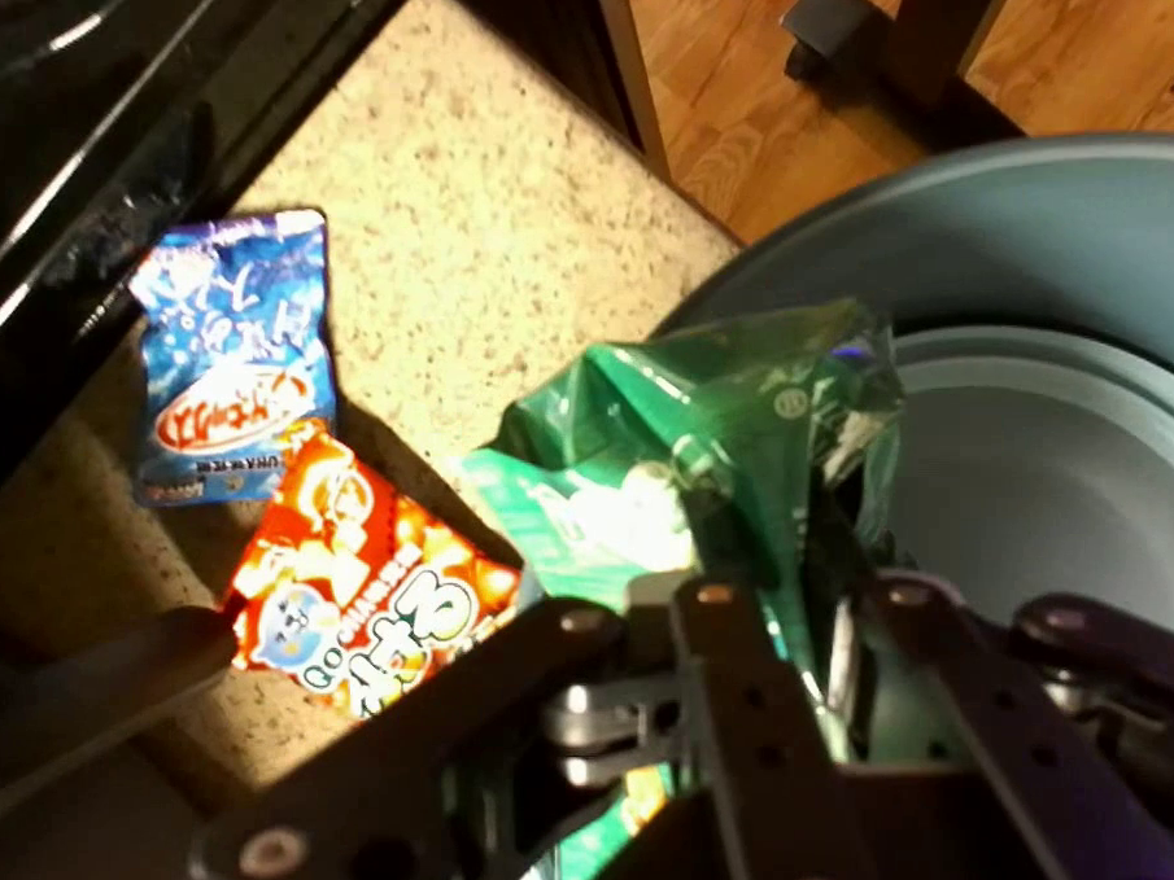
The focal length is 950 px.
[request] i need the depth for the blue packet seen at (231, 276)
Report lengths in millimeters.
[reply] 389mm
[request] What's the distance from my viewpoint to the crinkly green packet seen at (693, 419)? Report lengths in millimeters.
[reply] 162mm
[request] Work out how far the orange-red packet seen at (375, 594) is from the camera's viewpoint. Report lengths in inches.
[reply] 14.5in
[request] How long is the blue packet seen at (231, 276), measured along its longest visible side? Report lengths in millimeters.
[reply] 116mm
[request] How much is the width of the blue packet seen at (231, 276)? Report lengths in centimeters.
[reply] 7.8cm
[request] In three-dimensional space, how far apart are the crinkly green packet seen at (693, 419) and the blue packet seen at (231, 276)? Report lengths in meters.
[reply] 0.289m
